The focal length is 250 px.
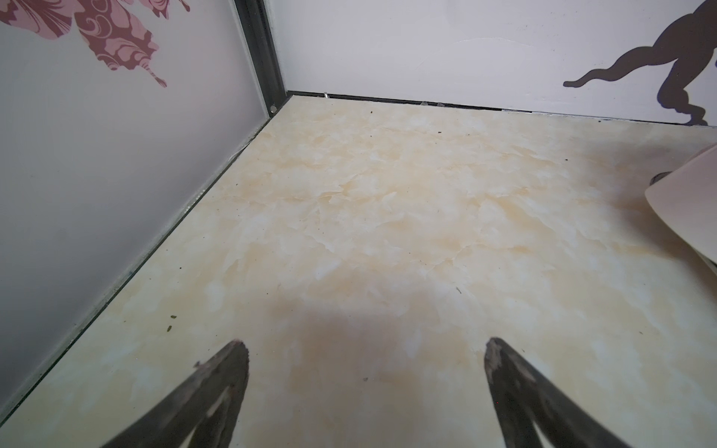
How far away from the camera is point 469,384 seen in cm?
15.3

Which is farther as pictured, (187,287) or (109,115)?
(109,115)

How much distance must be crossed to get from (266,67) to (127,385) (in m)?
0.42

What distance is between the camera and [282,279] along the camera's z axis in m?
0.20

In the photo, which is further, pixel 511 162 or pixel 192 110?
pixel 192 110

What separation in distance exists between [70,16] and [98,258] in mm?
192

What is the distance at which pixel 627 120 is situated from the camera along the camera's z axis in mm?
369

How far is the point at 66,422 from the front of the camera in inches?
5.74

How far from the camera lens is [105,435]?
0.464 feet

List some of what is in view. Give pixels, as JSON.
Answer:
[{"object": "pink mug", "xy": [686, 209]}]

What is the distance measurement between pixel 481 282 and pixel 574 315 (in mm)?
62

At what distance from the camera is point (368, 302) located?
7.37 inches

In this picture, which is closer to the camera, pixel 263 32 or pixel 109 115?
pixel 109 115

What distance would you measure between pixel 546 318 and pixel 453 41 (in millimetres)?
351

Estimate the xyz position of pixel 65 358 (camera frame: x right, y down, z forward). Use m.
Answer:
(-0.198, 0.090, 0.167)

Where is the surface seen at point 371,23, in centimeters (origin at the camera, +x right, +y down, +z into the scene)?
(1.3, -26.1, 36.7)

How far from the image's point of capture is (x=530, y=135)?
0.32 m

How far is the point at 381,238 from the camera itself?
0.739ft
